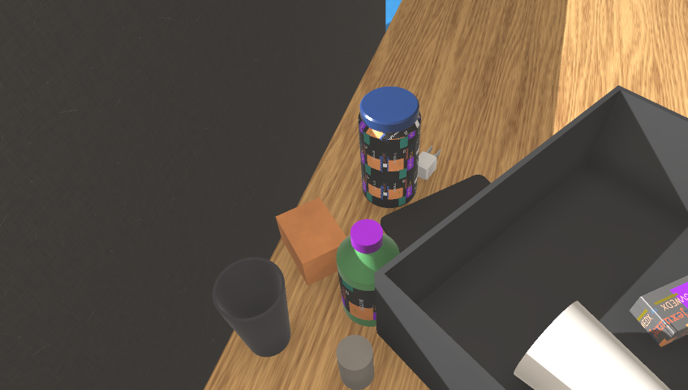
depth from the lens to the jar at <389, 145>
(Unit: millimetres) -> The depth is 543 mm.
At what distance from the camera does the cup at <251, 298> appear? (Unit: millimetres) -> Approximately 512 mm.
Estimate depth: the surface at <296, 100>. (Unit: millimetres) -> Close to 1388 mm.
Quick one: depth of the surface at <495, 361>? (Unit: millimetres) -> Maybe 493 mm.
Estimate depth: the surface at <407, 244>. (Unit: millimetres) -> The surface at <407, 244> sits about 585 mm away.
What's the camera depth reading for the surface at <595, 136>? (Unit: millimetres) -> Roughly 612 mm.
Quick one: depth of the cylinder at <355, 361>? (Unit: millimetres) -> It's about 454 mm away.
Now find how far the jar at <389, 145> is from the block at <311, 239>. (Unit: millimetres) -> Looks like 135 mm.
